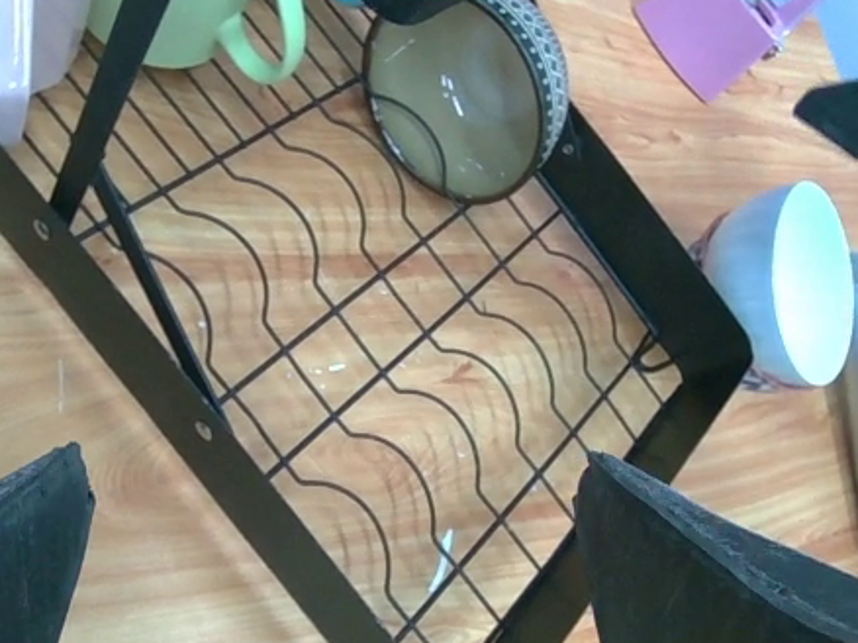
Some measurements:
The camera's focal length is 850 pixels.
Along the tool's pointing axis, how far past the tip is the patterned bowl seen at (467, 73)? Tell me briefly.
I'd say 12 inches.
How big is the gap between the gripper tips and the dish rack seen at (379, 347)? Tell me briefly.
Estimated at 11 inches.
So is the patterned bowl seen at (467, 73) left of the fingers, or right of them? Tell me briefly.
The patterned bowl seen at (467, 73)? right.
